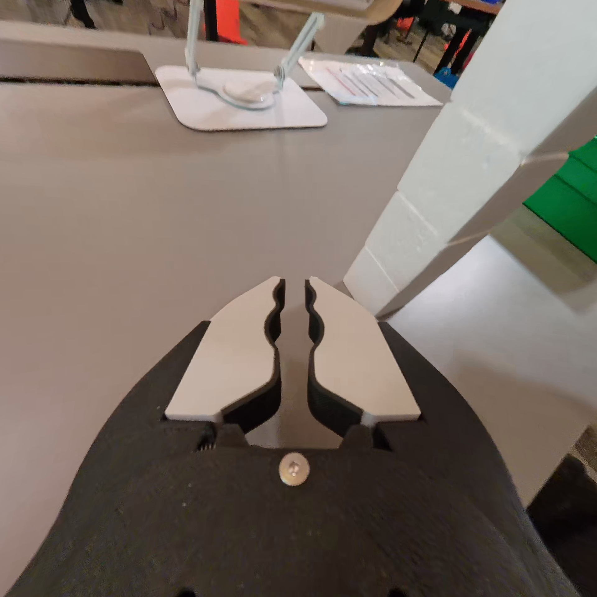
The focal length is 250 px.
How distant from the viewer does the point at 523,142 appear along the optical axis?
103mm

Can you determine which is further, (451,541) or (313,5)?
(313,5)

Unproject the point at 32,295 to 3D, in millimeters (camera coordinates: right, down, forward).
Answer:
(-187, -2, 176)

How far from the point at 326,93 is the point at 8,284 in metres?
0.532

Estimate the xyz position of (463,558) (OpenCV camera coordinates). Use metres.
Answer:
(0.026, 0.041, 0.040)

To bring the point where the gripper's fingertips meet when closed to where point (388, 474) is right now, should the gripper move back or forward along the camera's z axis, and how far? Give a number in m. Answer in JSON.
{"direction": "back", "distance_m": 0.095}

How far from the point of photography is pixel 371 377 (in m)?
0.073

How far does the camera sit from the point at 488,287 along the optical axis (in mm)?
281

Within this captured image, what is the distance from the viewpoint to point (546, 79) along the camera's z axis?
3.63 inches

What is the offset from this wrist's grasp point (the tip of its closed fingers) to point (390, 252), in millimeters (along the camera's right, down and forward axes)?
(68, -24, 36)

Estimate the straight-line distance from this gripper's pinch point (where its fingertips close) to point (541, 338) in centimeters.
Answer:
28.0

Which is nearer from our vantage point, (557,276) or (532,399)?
(532,399)

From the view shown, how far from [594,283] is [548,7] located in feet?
1.295

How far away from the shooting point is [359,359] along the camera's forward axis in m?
0.079

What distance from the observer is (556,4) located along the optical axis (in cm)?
8.5

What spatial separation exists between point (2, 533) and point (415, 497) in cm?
19.2

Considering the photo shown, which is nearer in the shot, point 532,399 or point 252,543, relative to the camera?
point 252,543

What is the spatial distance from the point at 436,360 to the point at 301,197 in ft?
0.725

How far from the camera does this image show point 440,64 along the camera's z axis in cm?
244.9

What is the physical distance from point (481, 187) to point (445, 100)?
0.660 metres

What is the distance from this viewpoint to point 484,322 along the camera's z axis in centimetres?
25.3

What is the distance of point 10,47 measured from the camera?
12.64 inches

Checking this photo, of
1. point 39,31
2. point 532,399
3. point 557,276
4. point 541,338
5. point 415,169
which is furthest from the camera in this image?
point 39,31

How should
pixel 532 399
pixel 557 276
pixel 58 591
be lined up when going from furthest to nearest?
pixel 557 276, pixel 532 399, pixel 58 591

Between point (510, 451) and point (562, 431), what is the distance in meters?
0.062

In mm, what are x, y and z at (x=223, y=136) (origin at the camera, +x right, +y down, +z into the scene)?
(-97, -208, 322)

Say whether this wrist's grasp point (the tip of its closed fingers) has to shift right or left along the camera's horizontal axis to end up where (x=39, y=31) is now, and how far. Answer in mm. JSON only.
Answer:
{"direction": "left", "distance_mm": 367}
